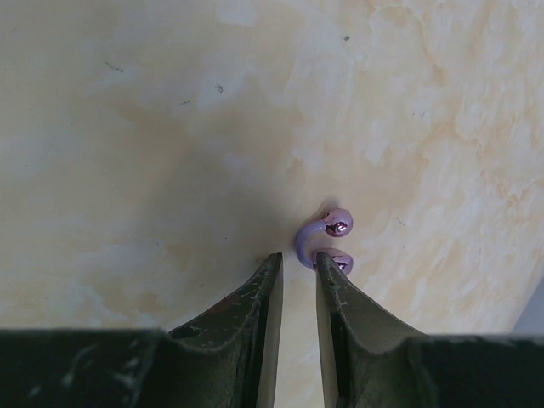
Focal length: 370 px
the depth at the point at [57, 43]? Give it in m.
0.089 meters
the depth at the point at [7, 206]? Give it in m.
0.094 meters
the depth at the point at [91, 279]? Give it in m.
0.112 meters
